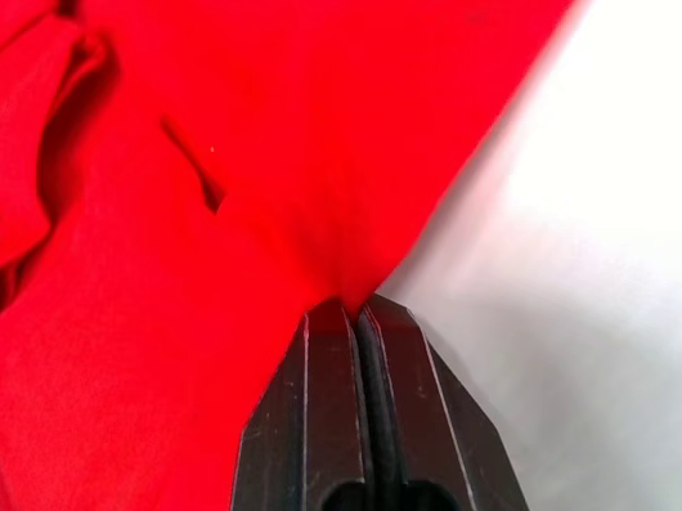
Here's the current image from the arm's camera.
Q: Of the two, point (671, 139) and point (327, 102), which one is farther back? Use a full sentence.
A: Out of point (671, 139) and point (327, 102), the one further from the camera is point (327, 102).
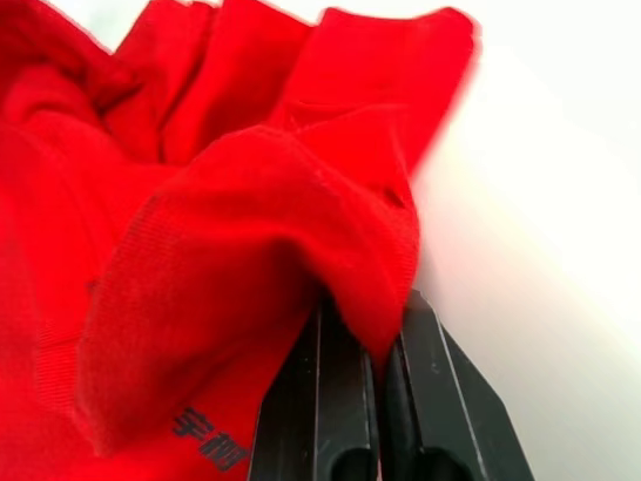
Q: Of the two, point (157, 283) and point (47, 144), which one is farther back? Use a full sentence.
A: Out of point (157, 283) and point (47, 144), the one further from the camera is point (47, 144).
